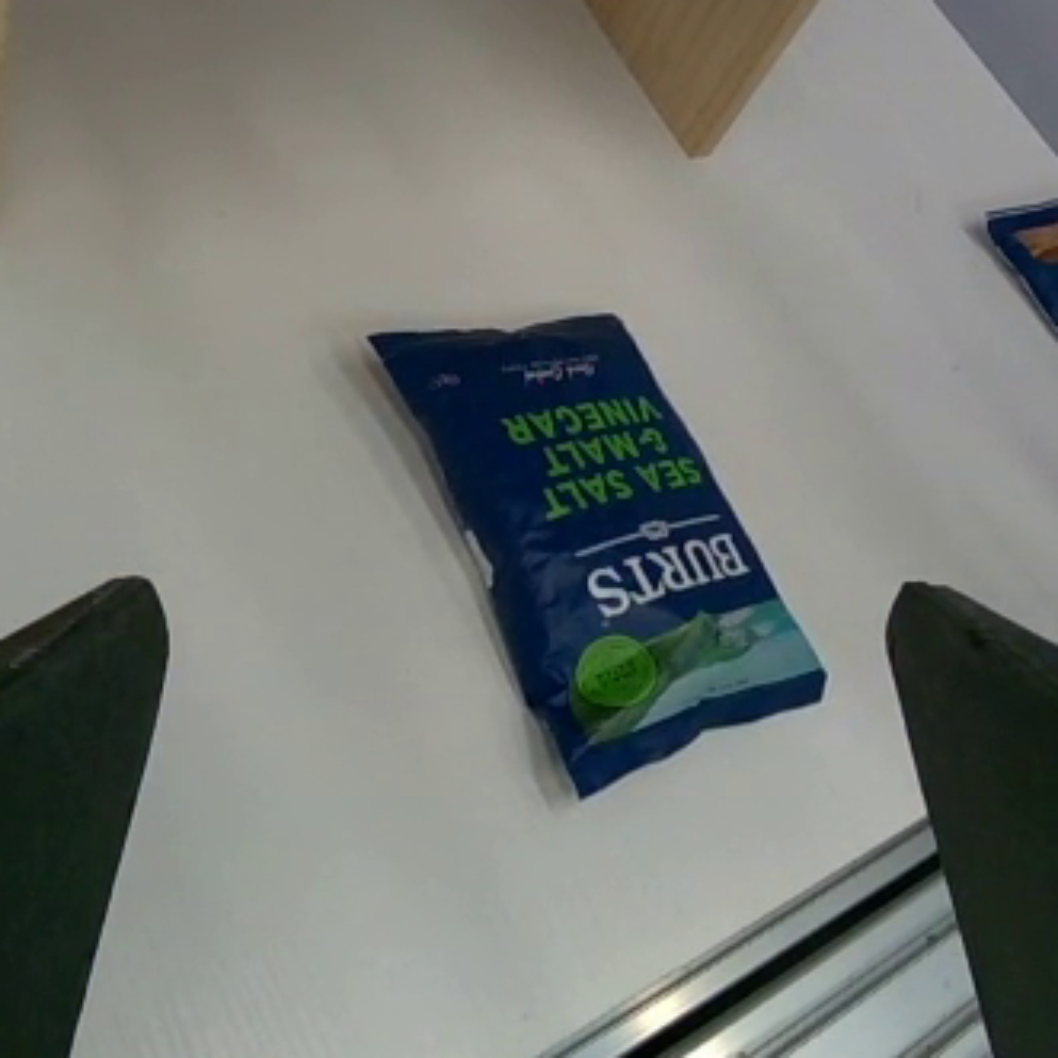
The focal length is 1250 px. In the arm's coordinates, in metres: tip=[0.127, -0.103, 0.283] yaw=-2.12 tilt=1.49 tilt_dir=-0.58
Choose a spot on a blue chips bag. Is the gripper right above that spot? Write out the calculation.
Blue chips bag: at (650, 631)
Where the gripper would land: (161, 1028)
Error right in the picture ≈ 0.148 m
Error up in the picture ≈ 0.145 m
Picture right, in the arm's axes = (cos(yaw), sin(yaw)) = (cos(-2.12), sin(-2.12)) = (-0.522, -0.853)
Picture up, in the arm's axes = (-sin(yaw), cos(yaw)) = (0.853, -0.522)
Move = error right * picture right + error up * picture up = 0.148 * (-0.522, -0.853) + 0.145 * (0.853, -0.522) = (0.046, -0.202) m
Goal = tip + move = (0.127, -0.103) + (0.046, -0.202) = (0.173, -0.305) m
Distance to move = sqrt(0.046^2 + (-0.202)^2) = 0.207 m
Lined up (within 0.02 m)? 0.207 >= 0.02, so no
